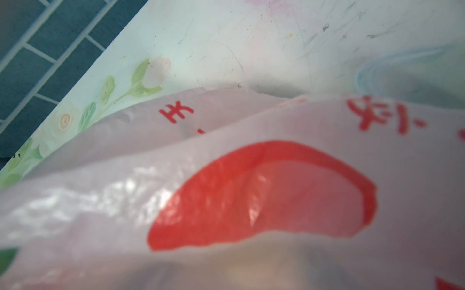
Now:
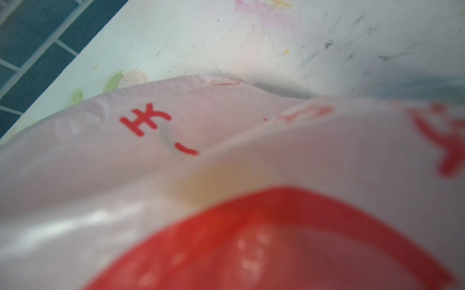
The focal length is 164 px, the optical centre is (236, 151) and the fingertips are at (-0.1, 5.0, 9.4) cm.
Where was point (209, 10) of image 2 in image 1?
[222, 4]
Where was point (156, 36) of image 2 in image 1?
[176, 28]
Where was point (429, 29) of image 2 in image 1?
[409, 10]
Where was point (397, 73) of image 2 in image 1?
[382, 48]
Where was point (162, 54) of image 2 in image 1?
[183, 43]
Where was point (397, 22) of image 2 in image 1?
[383, 6]
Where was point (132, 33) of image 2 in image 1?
[155, 26]
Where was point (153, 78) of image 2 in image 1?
[176, 64]
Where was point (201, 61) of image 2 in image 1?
[218, 46]
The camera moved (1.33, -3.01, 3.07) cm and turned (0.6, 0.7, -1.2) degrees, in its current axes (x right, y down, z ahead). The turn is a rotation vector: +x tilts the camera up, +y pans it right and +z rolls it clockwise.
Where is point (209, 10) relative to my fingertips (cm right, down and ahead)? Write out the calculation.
Match in image 1: (222, 4)
Lens distortion: small
Corrected for the turn = (222, 4) rotated by (-0.6, -0.7, 1.2) degrees = (223, 7)
Parallax in x = 223 - 209 = 14 px
Pixels from centre = 223 - 236 = -13 px
Depth = (focal length * move right - pixels from centre * move ahead) / parallax = (164 * 1.33 - (-13) * 3.07) / 14 = (218.12 - (-39.91)) / 14 = 258.03 / 14 = 18.4 cm
Right of the camera ~ -3.1 cm
Down from the camera ~ -14.9 cm
Offset = (right, down, depth) - fingertips = (-3.1, -14.9, 18.4) - (-0.1, 5.0, 9.4) = (-3.0, -19.9, 9.0) cm
Would closing now pinch that exact spot? no
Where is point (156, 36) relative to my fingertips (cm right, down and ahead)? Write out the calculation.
Match in image 1: (176, 28)
Lens distortion: small
Corrected for the turn = (176, 28) rotated by (-0.6, -0.7, 1.2) degrees = (177, 29)
Parallax in x = 177 - 156 = 21 px
Pixels from centre = 177 - 236 = -59 px
Depth = (focal length * move right - pixels from centre * move ahead) / parallax = (164 * 1.33 - (-59) * 3.07) / 21 = (218.12 - (-181.13)) / 21 = 399.25 / 21 = 19.0 cm
Right of the camera ~ -9.4 cm
Down from the camera ~ -12.6 cm
Offset = (right, down, depth) - fingertips = (-9.4, -12.6, 19.0) - (-0.1, 5.0, 9.4) = (-9.3, -17.6, 9.6) cm
Would closing now pinch that exact spot? no
